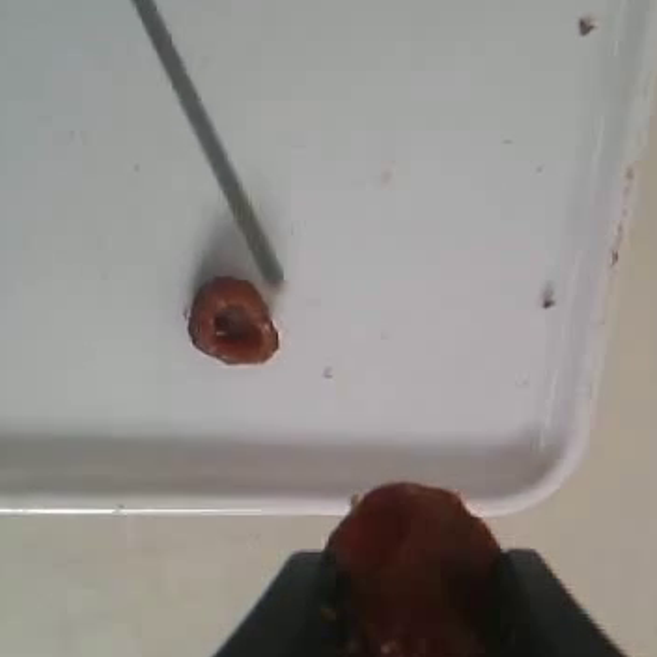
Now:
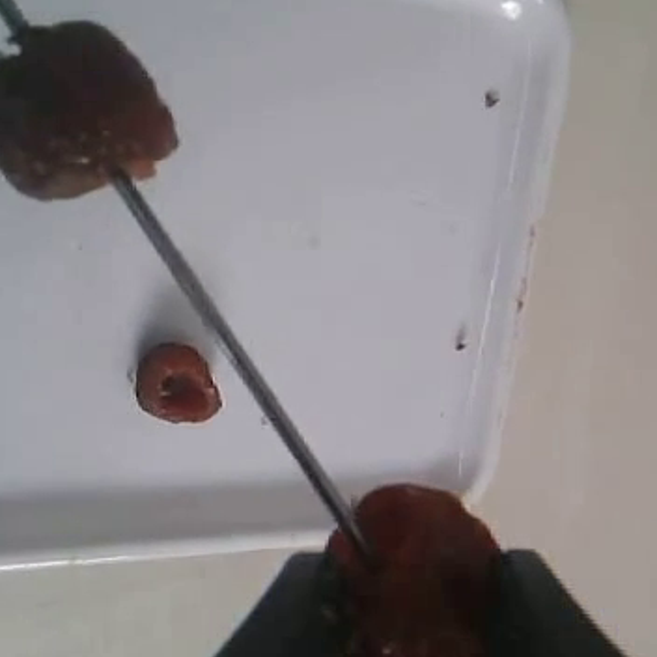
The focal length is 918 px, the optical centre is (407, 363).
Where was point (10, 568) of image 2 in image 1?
[52, 510]
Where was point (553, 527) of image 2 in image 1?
[650, 520]
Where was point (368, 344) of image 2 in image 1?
[443, 294]
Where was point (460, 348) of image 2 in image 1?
[547, 305]
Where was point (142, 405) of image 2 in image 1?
[196, 344]
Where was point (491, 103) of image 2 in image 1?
[587, 30]
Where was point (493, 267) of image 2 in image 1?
[585, 216]
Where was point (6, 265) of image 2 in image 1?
[58, 182]
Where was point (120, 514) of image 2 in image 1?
[170, 463]
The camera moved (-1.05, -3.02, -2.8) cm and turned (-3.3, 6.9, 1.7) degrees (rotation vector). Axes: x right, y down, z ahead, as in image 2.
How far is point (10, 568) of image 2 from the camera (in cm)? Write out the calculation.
Same point in image 1: (52, 510)
Lens distortion: small
Without the rotation = (52, 510) rotated by (3.3, -6.9, -1.7) degrees = (-74, 475)
Shift in y = 475 - 568 = -93 px
Pixels from centre = 475 - 363 = 112 px
Depth = (focal length * move down - pixels from centre * move ahead) / shift = (918 * (-3.02) - 112 * (-2.8)) / (-93) = (-2772.36 - (-313.6)) / (-93) = -2458.76 / (-93) = 26.4 cm
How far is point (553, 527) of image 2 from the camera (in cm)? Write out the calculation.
Same point in image 1: (650, 520)
Lens distortion: small
Without the rotation = (650, 520) rotated by (3.3, -6.9, -1.7) degrees = (537, 457)
Shift in y = 457 - 527 = -70 px
Pixels from centre = 457 - 363 = 94 px
Depth = (focal length * move down - pixels from centre * move ahead) / shift = (918 * (-3.02) - 94 * (-2.8)) / (-70) = (-2772.36 - (-263.2)) / (-70) = -2509.16 / (-70) = 35.8 cm
